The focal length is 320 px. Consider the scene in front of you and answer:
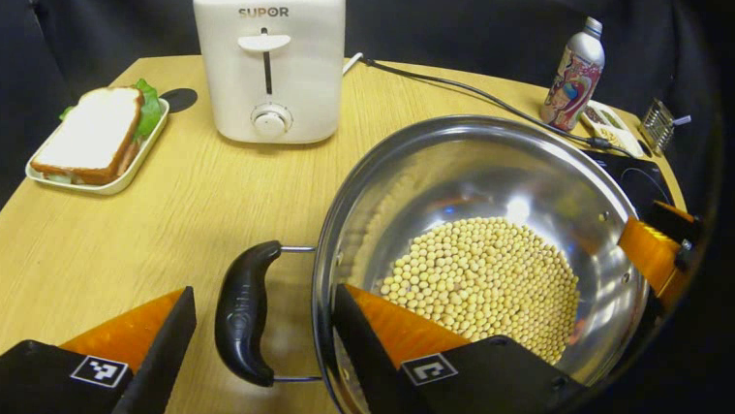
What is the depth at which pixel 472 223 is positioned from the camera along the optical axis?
0.809 feet

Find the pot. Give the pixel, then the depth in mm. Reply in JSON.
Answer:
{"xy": [475, 247], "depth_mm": 233}

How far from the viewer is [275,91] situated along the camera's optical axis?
21.5cm

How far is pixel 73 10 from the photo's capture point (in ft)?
0.78

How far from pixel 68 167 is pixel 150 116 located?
102mm

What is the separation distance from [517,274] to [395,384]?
0.581ft

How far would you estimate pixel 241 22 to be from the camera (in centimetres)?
16.1

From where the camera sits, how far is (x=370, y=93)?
1.182 ft

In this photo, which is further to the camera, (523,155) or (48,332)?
(523,155)

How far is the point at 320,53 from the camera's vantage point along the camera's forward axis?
199mm

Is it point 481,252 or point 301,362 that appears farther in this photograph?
point 481,252

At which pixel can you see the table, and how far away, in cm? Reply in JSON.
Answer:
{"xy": [107, 236], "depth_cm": 17.6}

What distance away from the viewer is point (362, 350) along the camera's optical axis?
0.11 m

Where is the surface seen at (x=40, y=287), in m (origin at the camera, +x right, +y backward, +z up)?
(-0.234, -0.129, -0.088)

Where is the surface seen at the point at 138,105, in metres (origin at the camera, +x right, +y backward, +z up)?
(-0.214, -0.221, 0.108)

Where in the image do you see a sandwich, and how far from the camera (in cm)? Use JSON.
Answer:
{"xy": [93, 135], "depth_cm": 18.6}

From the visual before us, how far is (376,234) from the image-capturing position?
0.20 metres

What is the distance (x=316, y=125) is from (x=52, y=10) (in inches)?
22.17

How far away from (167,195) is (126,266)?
7.7 centimetres

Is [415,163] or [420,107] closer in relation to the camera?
[415,163]
